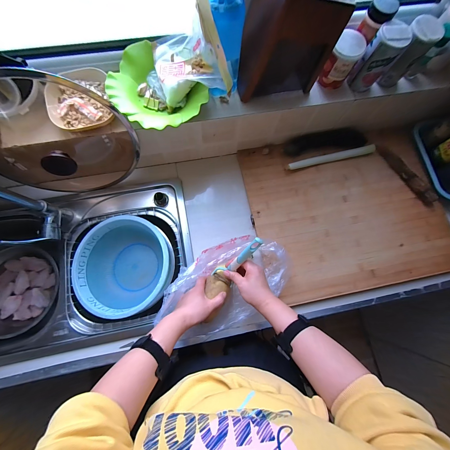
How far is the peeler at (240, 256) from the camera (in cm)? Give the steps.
Opposite edges: (211, 275), (259, 238)
Physical size ~ 13.2 cm
Apparent size = sqrt((259 - 211)**2 + (275 - 238)**2) = 61 px
Focal length ~ 220 px
Distance = focal length * physical size / apparent size = 220 * 13.2 / 61 = 47.6 cm
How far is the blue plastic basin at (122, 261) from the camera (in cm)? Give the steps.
Opposite edges: (122, 215), (122, 319)
Physical size ~ 27.2 cm
Apparent size = 319 - 215 = 104 px
Distance = focal length * physical size / apparent size = 220 * 27.2 / 104 = 57.5 cm
